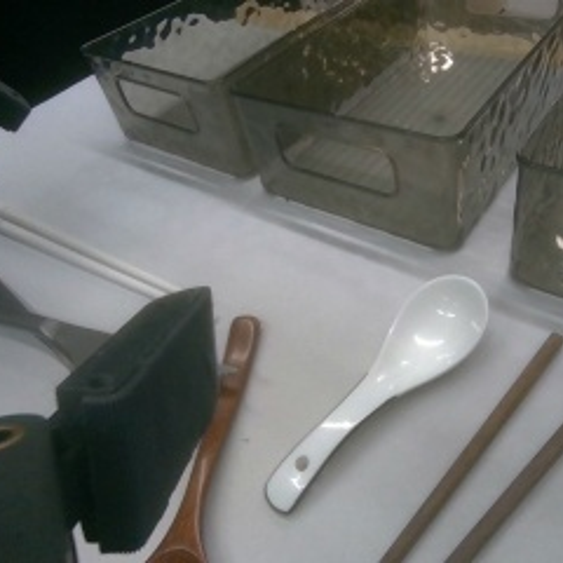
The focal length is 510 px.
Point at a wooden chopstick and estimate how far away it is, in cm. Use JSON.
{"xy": [547, 353], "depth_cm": 24.0}
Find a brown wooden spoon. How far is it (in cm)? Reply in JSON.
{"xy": [188, 531], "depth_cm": 19.7}
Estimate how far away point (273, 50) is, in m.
0.346
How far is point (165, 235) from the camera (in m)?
0.345
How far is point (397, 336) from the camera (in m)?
0.255
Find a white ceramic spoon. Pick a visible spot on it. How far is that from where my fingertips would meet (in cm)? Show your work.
Where the fingertips would meet: at (391, 312), depth ≈ 11.2 cm
White ceramic spoon: at (439, 322), depth ≈ 26.3 cm
Forward = object depth − fingertip depth = 26.3 − 11.2 = 15.1 cm
Right of the fingertips ≈ 3.7 cm
Down from the fingertips ≈ 1.4 cm
Straight-line distance = √(forward² + right² + down²) = √(15.1² + 3.7² + 1.4²) = 15.6 cm
